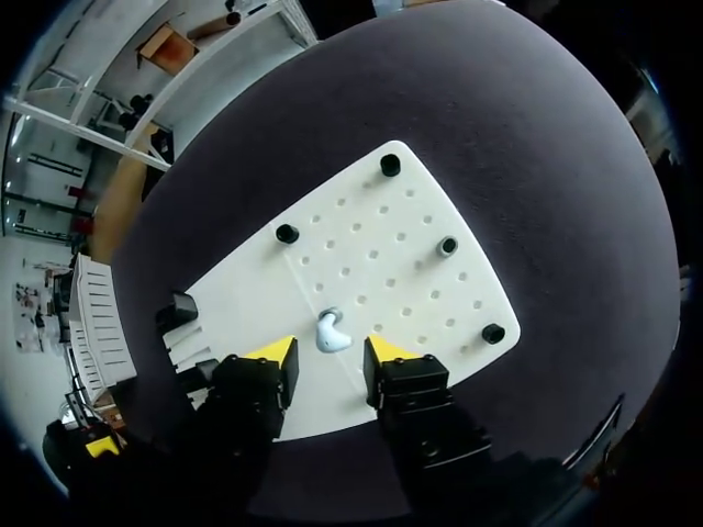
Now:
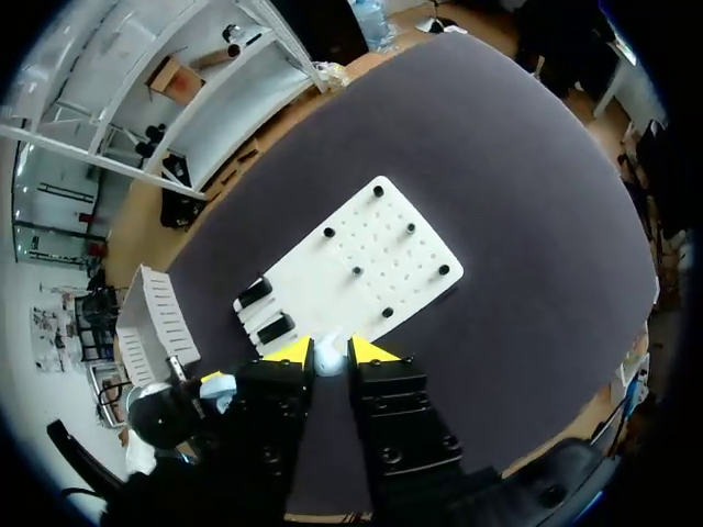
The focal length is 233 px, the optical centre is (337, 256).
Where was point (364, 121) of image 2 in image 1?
[370, 66]
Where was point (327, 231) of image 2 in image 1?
[285, 230]
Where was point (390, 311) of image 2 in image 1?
hidden
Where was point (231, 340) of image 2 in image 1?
[161, 368]
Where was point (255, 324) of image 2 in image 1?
[178, 357]
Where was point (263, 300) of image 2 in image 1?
[186, 327]
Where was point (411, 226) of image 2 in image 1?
[449, 243]
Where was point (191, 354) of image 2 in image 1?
[125, 369]
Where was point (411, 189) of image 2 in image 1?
[445, 172]
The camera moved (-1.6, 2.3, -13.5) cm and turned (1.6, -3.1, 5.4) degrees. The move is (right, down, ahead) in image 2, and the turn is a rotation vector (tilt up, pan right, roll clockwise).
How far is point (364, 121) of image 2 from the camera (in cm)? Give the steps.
Match in image 1: (370, 66)
Lens distortion: too large to triangulate
Depth ≈ 30.4 cm
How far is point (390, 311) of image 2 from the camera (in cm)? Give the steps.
Match in image 1: hidden, so can't triangulate
Depth ≈ 25.4 cm
